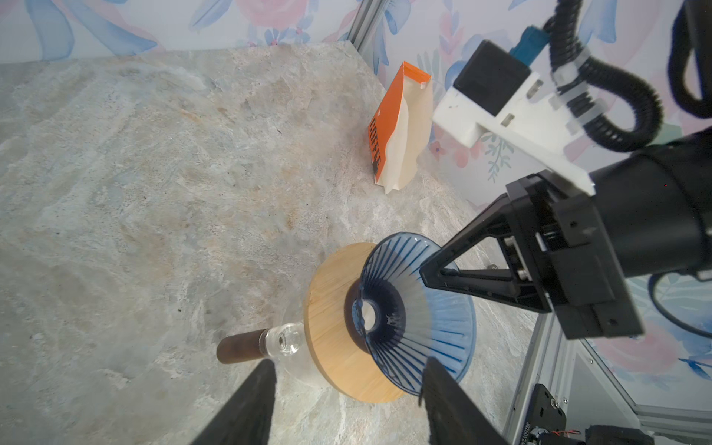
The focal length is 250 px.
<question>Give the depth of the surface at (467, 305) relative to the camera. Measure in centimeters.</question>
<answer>18.5 centimeters</answer>
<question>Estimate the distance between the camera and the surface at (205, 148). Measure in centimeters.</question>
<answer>32.6 centimeters</answer>
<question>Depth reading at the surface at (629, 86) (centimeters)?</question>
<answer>13.0 centimeters</answer>
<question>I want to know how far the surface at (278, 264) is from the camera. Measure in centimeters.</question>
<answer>31.3 centimeters</answer>
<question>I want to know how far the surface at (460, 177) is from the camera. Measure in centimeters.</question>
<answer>59.6 centimeters</answer>
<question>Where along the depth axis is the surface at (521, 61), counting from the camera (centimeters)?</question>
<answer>13.1 centimeters</answer>
